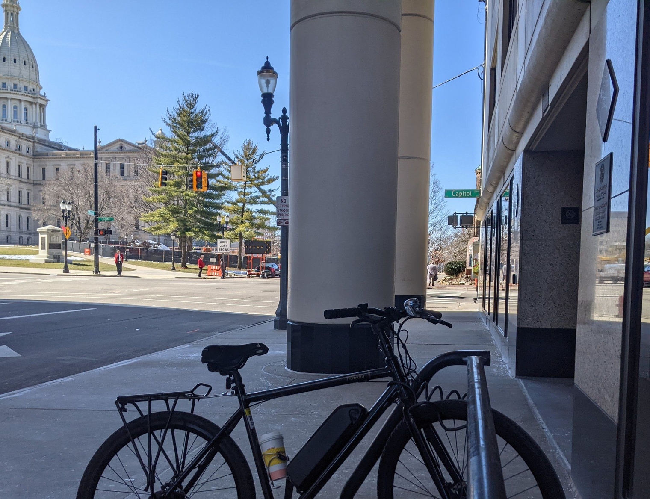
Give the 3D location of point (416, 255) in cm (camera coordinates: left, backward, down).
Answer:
(-234, -1488, 14)

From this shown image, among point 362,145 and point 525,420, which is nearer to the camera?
point 525,420

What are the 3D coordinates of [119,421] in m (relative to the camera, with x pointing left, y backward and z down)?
(1.85, -5.25, 1.56)

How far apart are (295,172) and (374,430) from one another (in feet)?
11.5

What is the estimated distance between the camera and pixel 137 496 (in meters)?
2.99

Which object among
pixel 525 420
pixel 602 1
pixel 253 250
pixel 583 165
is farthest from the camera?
pixel 253 250

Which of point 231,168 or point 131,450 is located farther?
point 231,168

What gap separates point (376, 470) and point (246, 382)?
3091mm

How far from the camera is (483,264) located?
1523cm

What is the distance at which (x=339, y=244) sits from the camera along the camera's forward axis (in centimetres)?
694

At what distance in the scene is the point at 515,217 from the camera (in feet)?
24.4

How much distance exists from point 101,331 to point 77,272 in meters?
31.0

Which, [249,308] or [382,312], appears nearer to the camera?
[382,312]

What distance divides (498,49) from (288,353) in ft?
25.0

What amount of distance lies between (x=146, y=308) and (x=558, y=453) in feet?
48.2

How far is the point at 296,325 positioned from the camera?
719 centimetres

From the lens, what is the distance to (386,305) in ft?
23.5

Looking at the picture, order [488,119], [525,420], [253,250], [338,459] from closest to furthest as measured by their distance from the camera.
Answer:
1. [338,459]
2. [525,420]
3. [488,119]
4. [253,250]

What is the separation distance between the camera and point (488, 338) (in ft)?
34.2

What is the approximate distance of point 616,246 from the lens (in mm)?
2824

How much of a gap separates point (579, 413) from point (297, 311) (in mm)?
4348

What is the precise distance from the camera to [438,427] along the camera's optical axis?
249 centimetres

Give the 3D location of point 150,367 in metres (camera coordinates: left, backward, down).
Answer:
(2.36, -7.88, 1.60)
